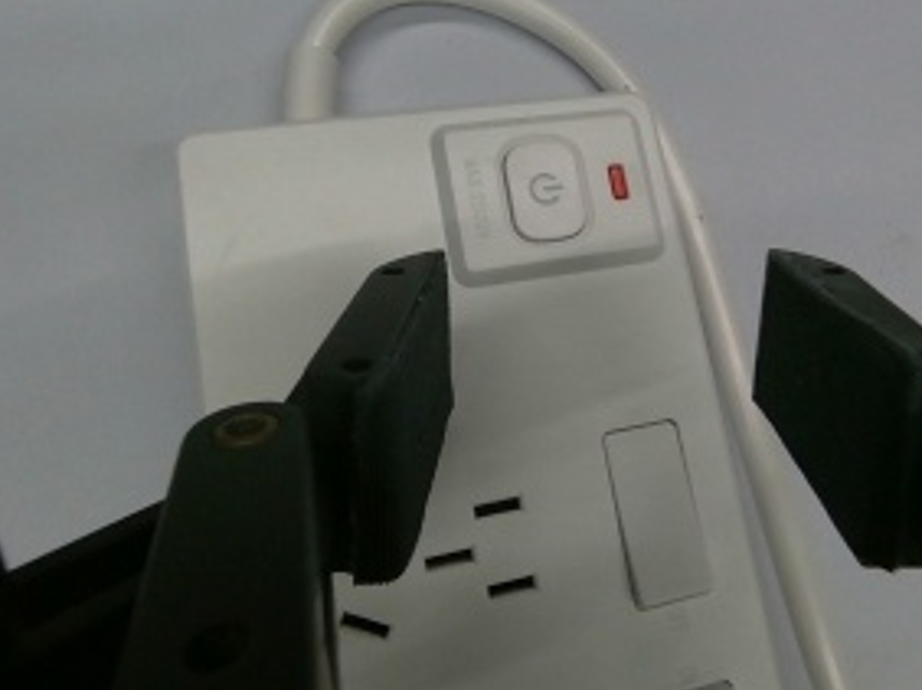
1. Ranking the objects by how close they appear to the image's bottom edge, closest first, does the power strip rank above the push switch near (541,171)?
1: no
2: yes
2
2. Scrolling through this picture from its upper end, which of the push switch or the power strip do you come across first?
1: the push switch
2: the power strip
1
